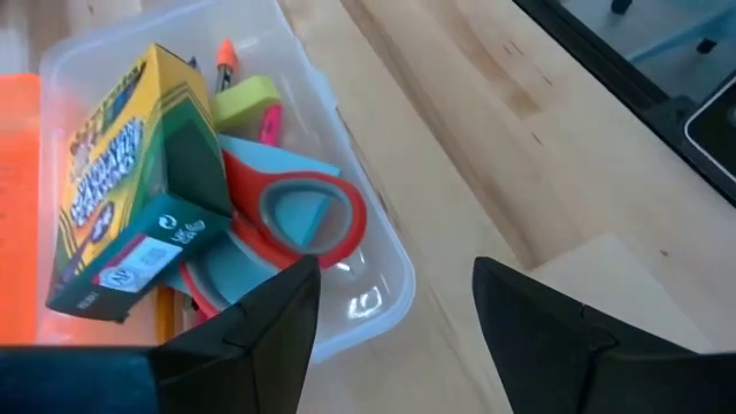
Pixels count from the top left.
Q: Where along the depth axis is the spot at (553,265), counting from the camera?
A: about 0.160 metres
Q: Given 0.1 metres, is the spot at (21,190) nearer the camera than that? Reply YES or NO.
A: NO
Q: I want to know how far the spot at (345,200) is from the camera.
A: about 0.153 metres
